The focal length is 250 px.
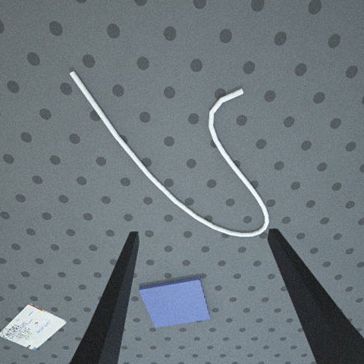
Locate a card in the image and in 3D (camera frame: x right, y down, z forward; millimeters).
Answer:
(32, 326), at (-199, 193, 339)

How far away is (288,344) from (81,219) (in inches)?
13.51

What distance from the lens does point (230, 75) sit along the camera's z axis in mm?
199

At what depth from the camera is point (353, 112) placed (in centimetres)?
21.3

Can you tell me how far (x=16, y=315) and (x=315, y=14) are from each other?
1.479 feet

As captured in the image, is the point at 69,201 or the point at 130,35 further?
the point at 69,201

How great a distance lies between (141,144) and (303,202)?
0.171 meters

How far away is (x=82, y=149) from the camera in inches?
8.92

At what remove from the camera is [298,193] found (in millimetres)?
249

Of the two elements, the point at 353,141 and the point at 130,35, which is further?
the point at 353,141

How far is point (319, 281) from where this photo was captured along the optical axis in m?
0.306

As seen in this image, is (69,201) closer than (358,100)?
No

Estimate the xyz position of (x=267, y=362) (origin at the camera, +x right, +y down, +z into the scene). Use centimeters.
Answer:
(13.2, 27.9, 38.7)

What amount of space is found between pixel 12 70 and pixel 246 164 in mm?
207

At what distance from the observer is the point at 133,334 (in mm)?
350

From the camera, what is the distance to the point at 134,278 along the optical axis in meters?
0.301

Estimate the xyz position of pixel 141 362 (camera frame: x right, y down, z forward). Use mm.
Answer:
(-61, 272, 381)

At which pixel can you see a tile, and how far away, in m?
(175,302), 0.312 m

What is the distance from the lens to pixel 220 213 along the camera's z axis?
259 millimetres
